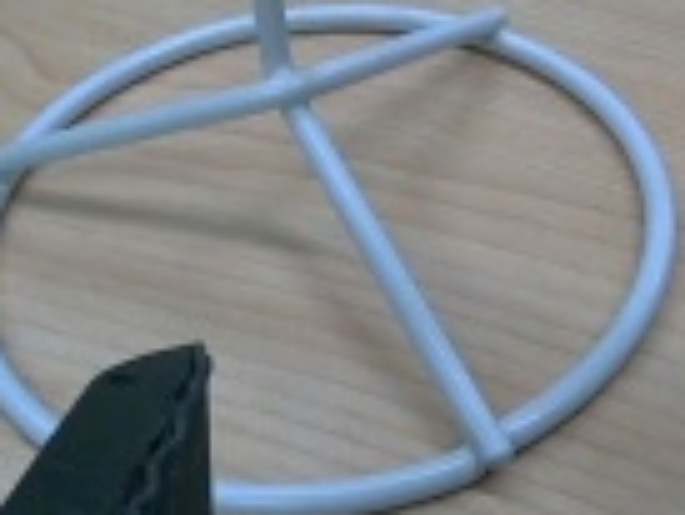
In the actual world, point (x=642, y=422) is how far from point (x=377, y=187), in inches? 2.9 in.
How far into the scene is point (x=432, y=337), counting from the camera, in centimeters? 17.4 cm.
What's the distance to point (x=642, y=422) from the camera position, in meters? 0.172 m.
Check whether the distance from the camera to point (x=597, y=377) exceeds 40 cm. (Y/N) N.
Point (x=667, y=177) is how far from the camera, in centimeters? 21.3 cm.
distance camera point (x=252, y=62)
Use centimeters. 25.3 cm.
